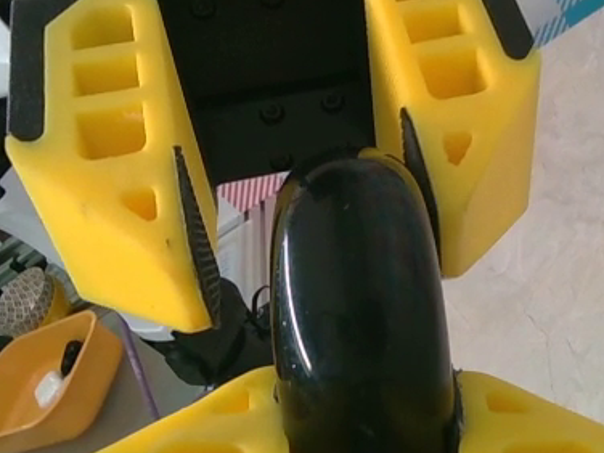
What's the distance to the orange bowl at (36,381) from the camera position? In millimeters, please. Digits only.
965
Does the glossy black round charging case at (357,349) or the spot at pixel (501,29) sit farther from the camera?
spot at pixel (501,29)
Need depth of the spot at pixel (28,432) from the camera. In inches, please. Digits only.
32.1
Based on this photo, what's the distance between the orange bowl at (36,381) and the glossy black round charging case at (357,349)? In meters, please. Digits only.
1.000
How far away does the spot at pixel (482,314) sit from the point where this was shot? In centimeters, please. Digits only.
54.8
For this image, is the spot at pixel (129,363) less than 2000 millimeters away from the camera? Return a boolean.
true
